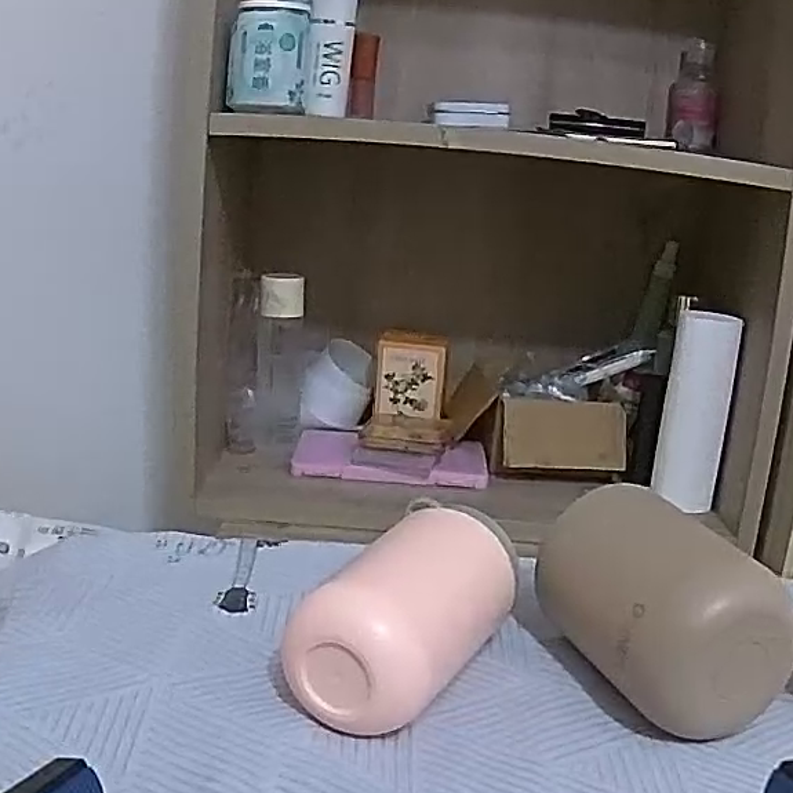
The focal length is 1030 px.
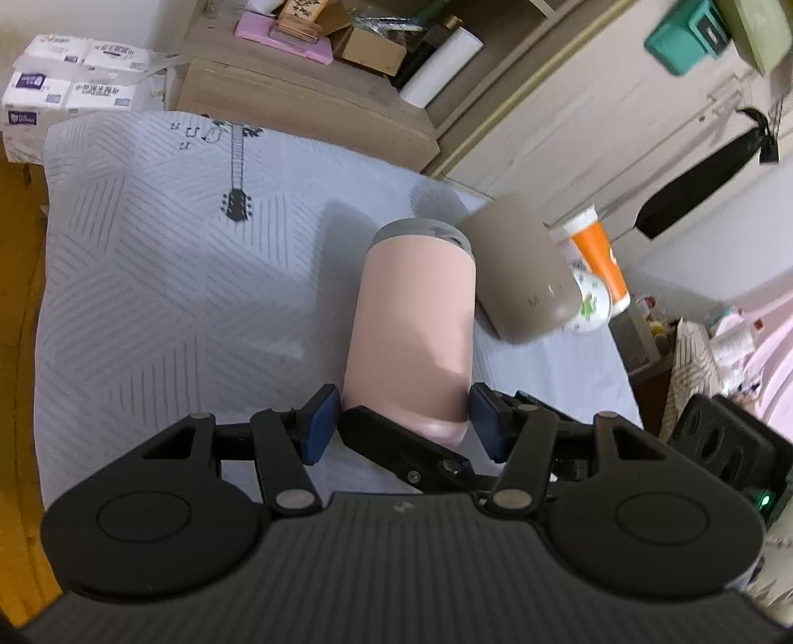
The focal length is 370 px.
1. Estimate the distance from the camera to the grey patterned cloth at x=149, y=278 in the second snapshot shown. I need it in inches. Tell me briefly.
The depth is 5.8 inches.
